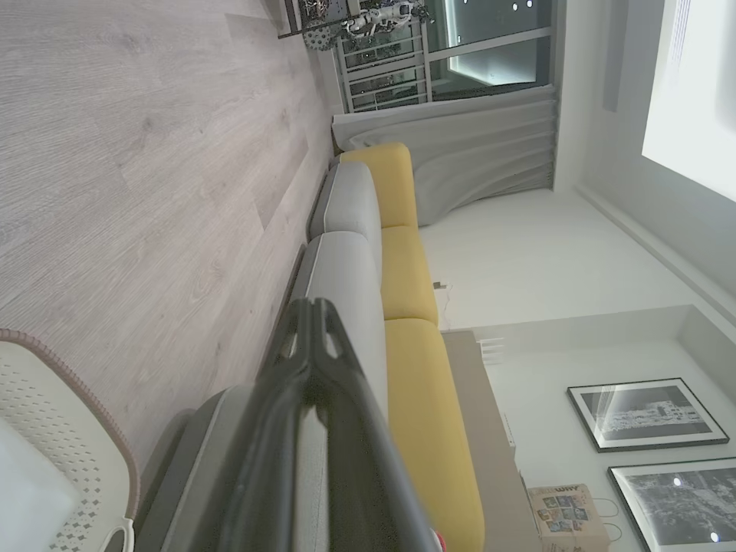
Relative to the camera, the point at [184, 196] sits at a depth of 0.88 meters.
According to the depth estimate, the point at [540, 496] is 1.80 meters from the camera.
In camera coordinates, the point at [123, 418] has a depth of 0.61 meters.
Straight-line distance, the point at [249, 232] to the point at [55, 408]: 0.95 meters.
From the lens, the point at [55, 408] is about 0.37 meters away.
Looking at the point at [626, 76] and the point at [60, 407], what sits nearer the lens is the point at [60, 407].
